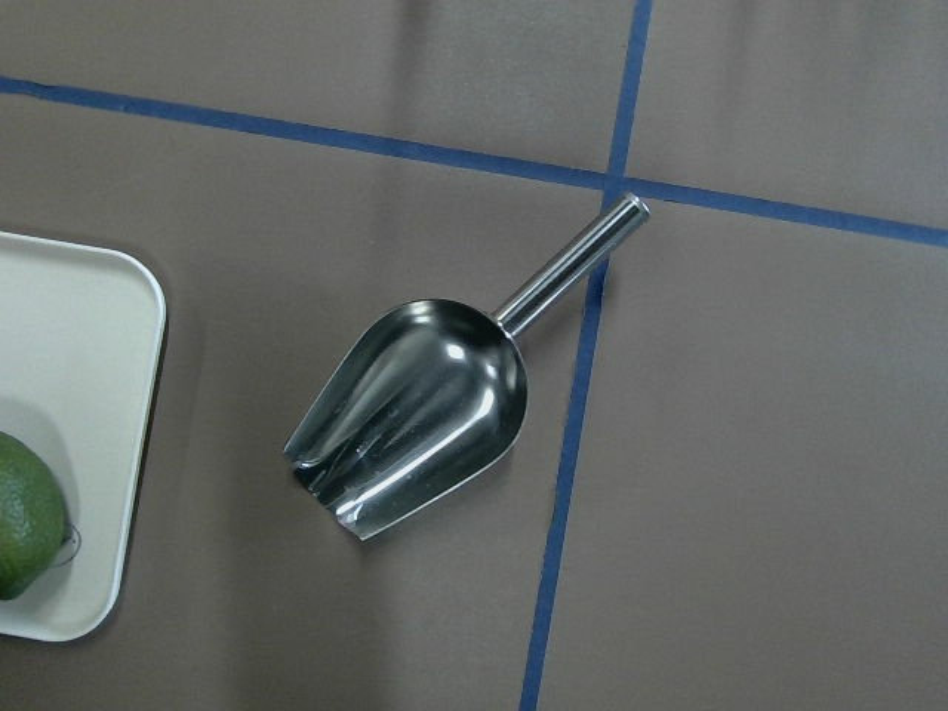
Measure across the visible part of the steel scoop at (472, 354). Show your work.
Actual size ≈ 23.7 cm
Edge pixels: (322, 505), (631, 196)
Size in the image = √((631 - 322)² + (505 - 196)²) = 437 px
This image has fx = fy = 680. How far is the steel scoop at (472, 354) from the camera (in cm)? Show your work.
Depth = focal length × actual size / size in the image = 680 × 23.7 / 437 = 36.9 cm
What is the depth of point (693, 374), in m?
0.40
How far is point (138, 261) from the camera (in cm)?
38.6
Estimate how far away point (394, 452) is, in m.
0.37
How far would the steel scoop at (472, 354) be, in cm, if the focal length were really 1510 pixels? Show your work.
Depth = focal length × actual size / size in the image = 1510 × 23.7 / 437 = 81.9 cm
